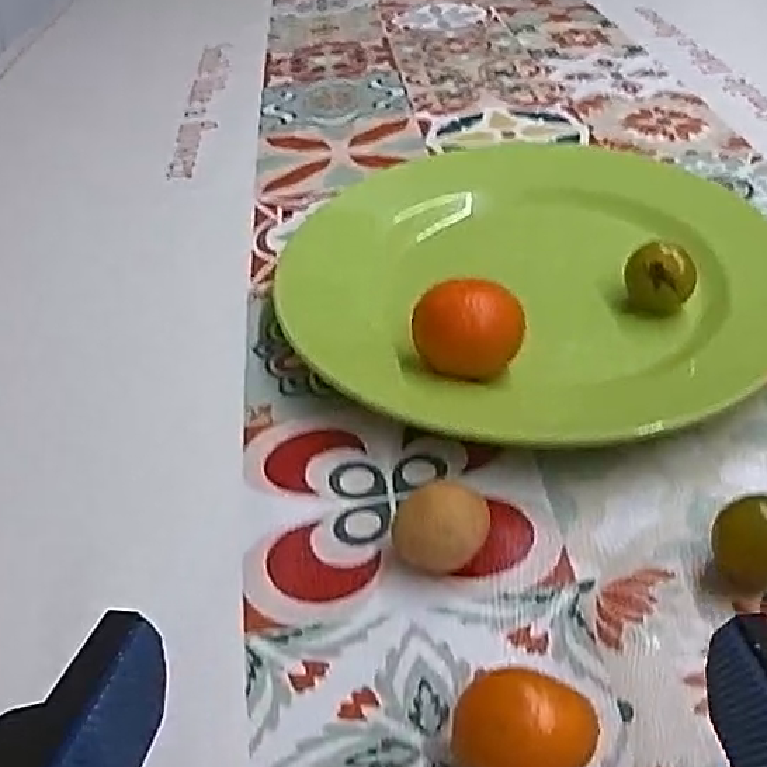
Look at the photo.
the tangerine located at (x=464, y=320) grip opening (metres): 0.040
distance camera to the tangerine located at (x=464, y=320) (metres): 0.295
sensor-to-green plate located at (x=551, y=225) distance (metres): 0.398
